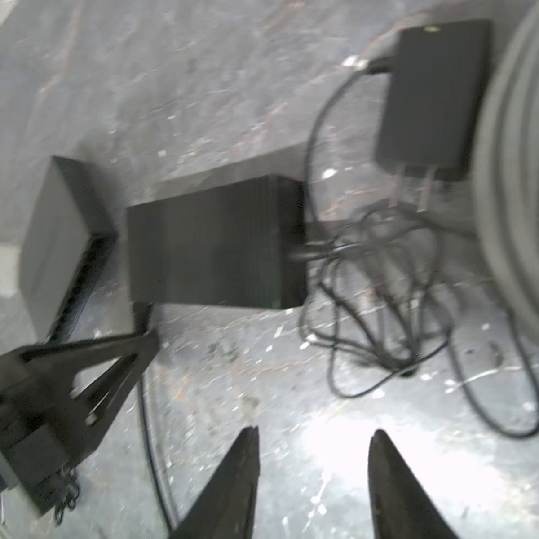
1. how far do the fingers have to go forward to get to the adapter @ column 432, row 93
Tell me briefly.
Still 2.8 inches.
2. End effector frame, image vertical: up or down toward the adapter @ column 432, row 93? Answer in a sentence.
Camera frame says up.
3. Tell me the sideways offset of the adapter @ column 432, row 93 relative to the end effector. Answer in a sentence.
It's 1.9 inches to the right.
